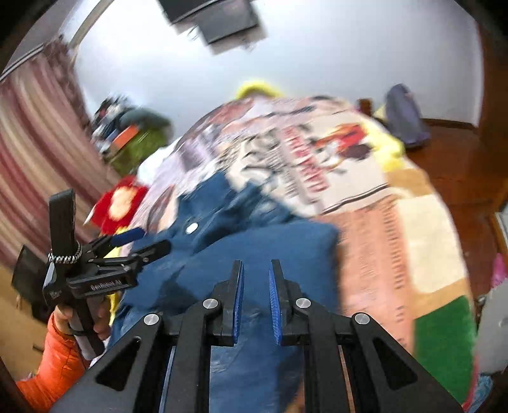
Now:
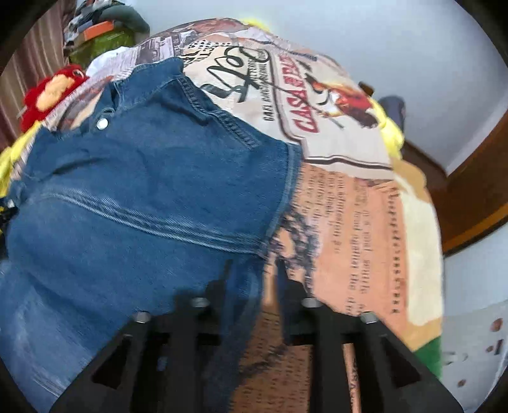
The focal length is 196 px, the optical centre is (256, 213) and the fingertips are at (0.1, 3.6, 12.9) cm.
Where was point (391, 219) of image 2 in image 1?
[387, 227]
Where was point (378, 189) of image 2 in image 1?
[376, 208]
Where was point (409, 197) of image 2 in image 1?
[406, 200]
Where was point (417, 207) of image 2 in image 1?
[416, 204]
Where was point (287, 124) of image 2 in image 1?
[305, 193]
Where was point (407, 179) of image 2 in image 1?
[403, 186]
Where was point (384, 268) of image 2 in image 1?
[385, 262]
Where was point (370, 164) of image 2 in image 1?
[368, 192]
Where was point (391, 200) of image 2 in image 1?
[387, 212]
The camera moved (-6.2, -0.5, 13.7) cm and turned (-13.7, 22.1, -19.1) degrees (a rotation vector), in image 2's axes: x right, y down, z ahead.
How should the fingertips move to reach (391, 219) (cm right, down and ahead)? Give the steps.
Match in image 1: (387, 227)
Lens distortion: large, but it has little effect on this depth
Without the rotation = (387, 227) rotated by (13.7, -22.1, 19.1) degrees = (294, 206)
Shift in x = 294 - 391 = -97 px
Pixels from centre = 294 - 256 = 38 px
Depth = (focal length × move right - pixels from centre × move ahead) / shift = (196 × (-6.2) - 38 × 13.7) / (-97) = (-1215.2 - 520.6) / (-97) = -1735.8 / (-97) = 17.9 cm
Right of the camera ≈ 15.1 cm
Down from the camera ≈ 0.6 cm
From the fingertips = (right, down, depth) - fingertips = (15.1, 0.6, 17.9) - (0.1, 3.6, 12.9) = (15.0, -3.0, 5.0) cm
Between the fingers? no
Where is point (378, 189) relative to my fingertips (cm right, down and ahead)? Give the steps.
Match in image 1: (376, 208)
Lens distortion: large, but it has little effect on this depth
Without the rotation = (376, 208) rotated by (13.7, -22.1, 19.1) degrees = (293, 188)
Shift in x = 293 - 378 = -85 px
Pixels from centre = 293 - 256 = 37 px
Depth = (focal length × move right - pixels from centre × move ahead) / shift = (196 × (-6.2) - 37 × 13.7) / (-85) = (-1215.2 - 506.9) / (-85) = -1722.1 / (-85) = 20.3 cm
Right of the camera ≈ 14.9 cm
Down from the camera ≈ -3.0 cm
From the fingertips = (right, down, depth) - fingertips = (14.9, -3.0, 20.3) - (0.1, 3.6, 12.9) = (14.8, -6.6, 7.4) cm
Between the fingers? no
